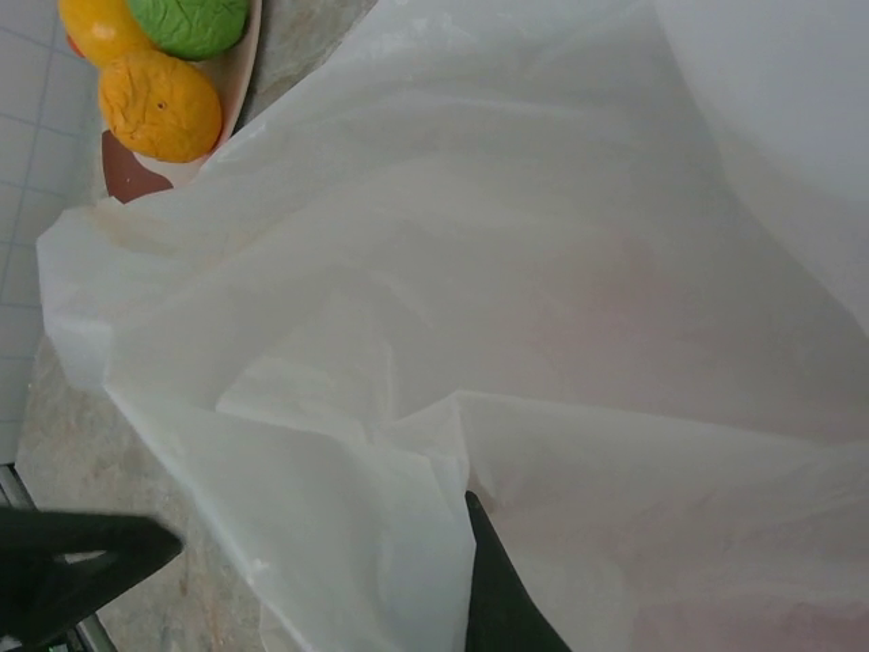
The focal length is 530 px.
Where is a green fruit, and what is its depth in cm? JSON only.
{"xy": [194, 30], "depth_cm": 32.1}
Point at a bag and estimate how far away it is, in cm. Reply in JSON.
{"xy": [481, 265], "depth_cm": 21.2}
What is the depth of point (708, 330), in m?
0.17
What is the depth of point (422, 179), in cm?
22.3
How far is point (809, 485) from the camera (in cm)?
15.3
